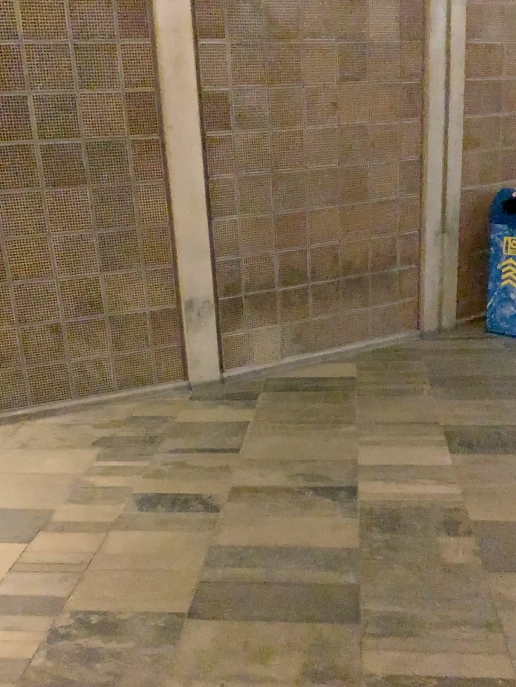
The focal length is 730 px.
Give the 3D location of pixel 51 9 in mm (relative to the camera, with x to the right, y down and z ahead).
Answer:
(-1095, -1770, 3919)

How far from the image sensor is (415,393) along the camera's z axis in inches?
172

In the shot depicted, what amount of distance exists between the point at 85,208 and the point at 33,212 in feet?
0.94

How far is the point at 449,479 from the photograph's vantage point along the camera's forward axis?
3.33m

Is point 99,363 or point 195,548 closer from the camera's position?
point 195,548

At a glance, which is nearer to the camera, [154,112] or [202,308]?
[154,112]

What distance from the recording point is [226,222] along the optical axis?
461cm

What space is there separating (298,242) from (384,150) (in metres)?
0.89

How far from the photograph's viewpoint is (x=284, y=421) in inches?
162

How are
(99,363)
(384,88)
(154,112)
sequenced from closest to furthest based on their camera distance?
(154,112) → (99,363) → (384,88)

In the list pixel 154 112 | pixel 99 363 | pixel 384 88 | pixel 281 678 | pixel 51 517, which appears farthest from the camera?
pixel 384 88

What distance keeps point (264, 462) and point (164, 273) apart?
147cm

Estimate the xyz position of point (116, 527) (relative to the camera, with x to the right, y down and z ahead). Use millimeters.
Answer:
(-605, 789, 3104)

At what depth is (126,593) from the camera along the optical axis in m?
2.65

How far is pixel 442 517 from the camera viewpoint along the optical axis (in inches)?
119

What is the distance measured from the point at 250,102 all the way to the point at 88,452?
2314mm

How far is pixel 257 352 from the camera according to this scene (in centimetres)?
494

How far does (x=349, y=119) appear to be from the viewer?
485 centimetres

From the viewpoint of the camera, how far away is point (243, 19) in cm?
435

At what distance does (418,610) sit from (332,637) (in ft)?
1.06

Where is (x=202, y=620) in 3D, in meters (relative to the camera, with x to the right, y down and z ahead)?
(-0.19, 0.95, 2.47)

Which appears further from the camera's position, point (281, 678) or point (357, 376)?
point (357, 376)

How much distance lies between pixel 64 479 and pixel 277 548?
4.10 ft
